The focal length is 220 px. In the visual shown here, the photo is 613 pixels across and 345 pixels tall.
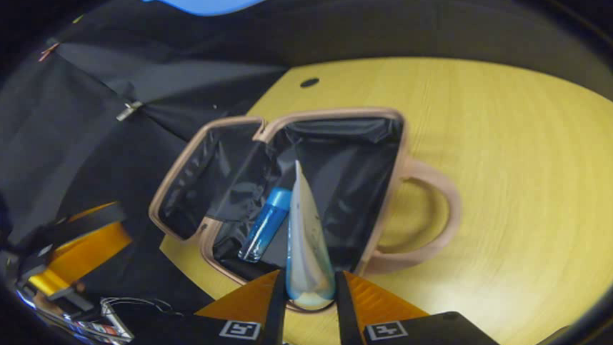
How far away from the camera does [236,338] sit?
52mm

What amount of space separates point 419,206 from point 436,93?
10.34 inches

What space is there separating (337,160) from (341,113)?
76 millimetres

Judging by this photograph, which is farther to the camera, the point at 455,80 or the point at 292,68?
the point at 292,68

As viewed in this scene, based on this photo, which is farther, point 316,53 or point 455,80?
point 316,53

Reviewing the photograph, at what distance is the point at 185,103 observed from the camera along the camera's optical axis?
60.2 centimetres

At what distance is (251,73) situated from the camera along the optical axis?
0.599 meters

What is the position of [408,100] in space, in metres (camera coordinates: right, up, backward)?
(0.185, 0.158, -0.343)

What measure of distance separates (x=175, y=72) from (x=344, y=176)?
1.928ft

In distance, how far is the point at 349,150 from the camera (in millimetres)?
304

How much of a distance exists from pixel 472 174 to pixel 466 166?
17 millimetres

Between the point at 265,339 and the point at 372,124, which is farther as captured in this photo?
the point at 372,124

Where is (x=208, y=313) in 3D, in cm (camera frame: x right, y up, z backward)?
(-4.8, -7.4, -7.3)

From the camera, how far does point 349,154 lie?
0.993ft

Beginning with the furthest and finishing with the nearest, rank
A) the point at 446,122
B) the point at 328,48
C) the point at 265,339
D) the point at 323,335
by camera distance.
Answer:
the point at 328,48 → the point at 446,122 → the point at 323,335 → the point at 265,339

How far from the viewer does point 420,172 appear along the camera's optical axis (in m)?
0.219

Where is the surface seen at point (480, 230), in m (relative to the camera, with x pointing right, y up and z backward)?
(0.212, -0.068, -0.184)

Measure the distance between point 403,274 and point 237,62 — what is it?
0.686 meters

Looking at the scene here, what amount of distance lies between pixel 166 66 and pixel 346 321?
708 mm

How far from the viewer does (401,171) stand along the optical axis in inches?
8.33

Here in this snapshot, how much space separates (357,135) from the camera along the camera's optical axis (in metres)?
0.285

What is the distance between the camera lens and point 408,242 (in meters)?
0.227

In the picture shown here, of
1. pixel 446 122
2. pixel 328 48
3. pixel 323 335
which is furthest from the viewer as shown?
pixel 328 48
